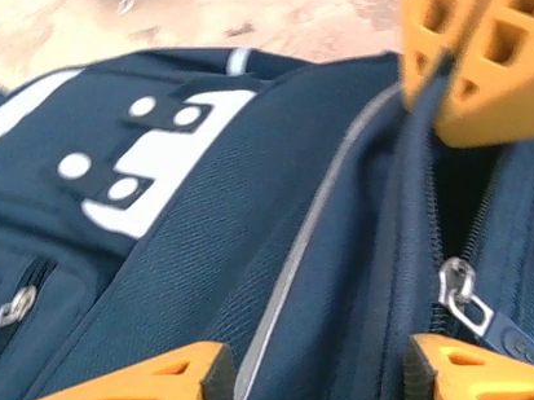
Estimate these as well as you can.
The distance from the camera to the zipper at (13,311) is 22.6 cm.
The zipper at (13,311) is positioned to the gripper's left.
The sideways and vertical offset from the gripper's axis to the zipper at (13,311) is 13.7 cm left and 8.1 cm down.
